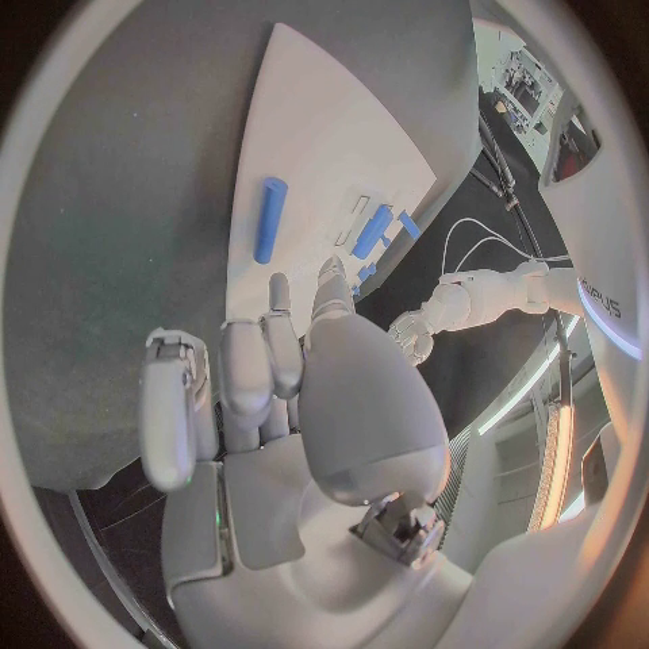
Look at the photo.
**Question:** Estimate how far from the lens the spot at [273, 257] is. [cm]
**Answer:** 15.6 centimetres

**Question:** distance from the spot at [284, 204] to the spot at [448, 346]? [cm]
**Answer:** 103.8 centimetres

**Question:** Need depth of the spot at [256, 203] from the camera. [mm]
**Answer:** 103 millimetres

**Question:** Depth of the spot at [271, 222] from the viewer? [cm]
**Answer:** 10.4 centimetres

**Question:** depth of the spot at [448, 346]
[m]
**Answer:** 0.837 metres

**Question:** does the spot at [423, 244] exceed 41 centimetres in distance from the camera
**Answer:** yes

